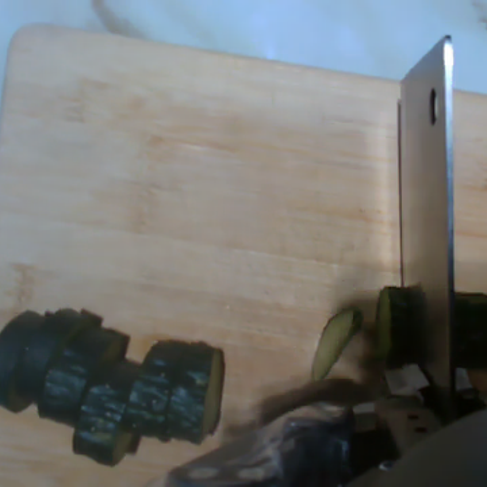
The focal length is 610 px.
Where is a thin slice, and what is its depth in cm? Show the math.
Position in the image: (344, 325)
Endpoints: (311, 371), (354, 310)
Apparent size = sqrt((354 - 311)**2 + (371 - 310)**2) = 75 px
Actual size ~ 3.1 cm
Distance = focal length * actual size / apparent size = 610 * 3.1 / 75 = 25.2 cm
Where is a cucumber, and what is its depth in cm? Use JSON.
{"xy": [95, 351], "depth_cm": 22.7}
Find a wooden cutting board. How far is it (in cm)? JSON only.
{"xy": [194, 188], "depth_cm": 25.0}
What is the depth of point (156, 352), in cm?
22.9
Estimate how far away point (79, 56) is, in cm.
24.7
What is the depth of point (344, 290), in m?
0.25
